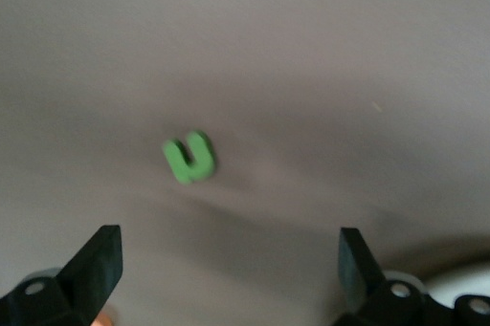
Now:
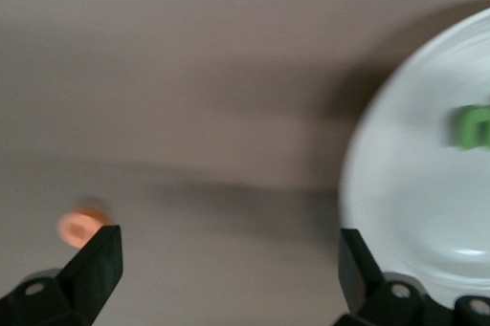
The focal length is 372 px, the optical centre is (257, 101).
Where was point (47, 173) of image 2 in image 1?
hidden
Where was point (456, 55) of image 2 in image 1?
[476, 282]
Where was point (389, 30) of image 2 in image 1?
[424, 240]
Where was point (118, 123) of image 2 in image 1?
[156, 249]
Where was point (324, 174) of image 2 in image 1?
out of view
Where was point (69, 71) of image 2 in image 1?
[126, 193]
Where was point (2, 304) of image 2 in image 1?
on the gripper
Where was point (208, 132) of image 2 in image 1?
[237, 278]
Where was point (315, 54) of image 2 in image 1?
hidden
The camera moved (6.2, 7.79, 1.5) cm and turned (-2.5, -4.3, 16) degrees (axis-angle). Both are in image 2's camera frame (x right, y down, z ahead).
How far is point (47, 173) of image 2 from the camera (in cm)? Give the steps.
Same point in image 1: hidden, so can't triangulate
Depth: about 22.5 cm
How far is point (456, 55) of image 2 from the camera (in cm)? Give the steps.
Same point in image 1: (476, 282)
Lens distortion: small
Corrected for the turn = (476, 282) rotated by (2.5, 4.3, -16) degrees = (553, 198)
Parallax in y = 198 - 55 = 143 px
Pixels from centre = 198 - 101 = 97 px
Depth = (focal length * move down - pixels from centre * move ahead) / parallax = (372 * 7.79 - 97 * 1.5) / 143 = (2897.88 - 145.5) / 143 = 2752.38 / 143 = 19.2 cm
